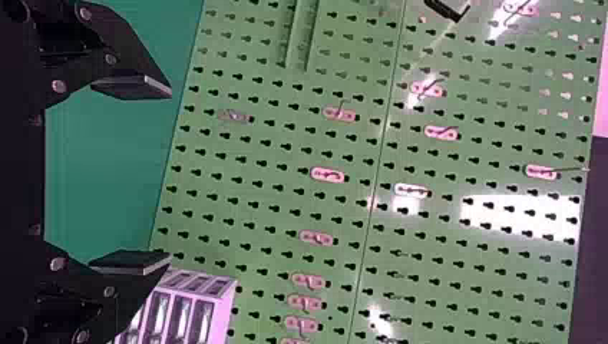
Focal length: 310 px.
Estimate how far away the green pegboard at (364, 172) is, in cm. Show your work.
Physical size ≈ 99.7 cm
Endpoints: (167, 172), (582, 172)
Apparent size = 582 - 167 = 415 px
Depth = focal length · physical size / apparent size = 310 · 99.7 / 415 = 74.5 cm
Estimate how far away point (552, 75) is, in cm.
75.6
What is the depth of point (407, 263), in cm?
72.1
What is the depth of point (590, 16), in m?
0.764
